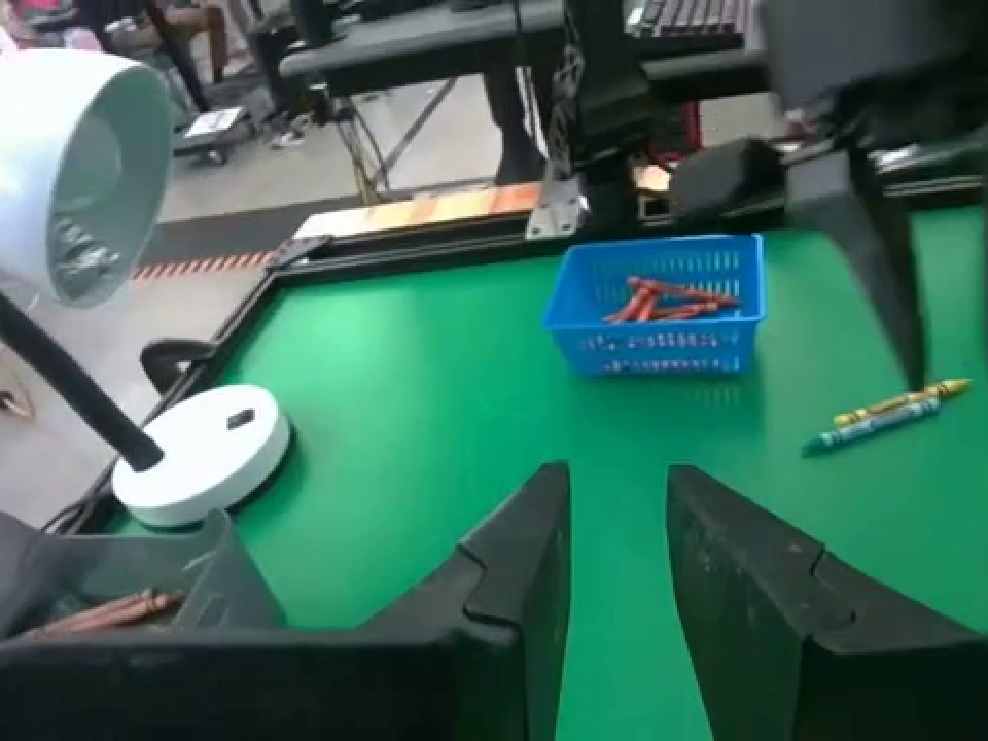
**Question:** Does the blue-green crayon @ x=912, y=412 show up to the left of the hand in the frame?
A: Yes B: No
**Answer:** B

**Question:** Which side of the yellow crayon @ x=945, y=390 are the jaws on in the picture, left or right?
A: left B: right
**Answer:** A

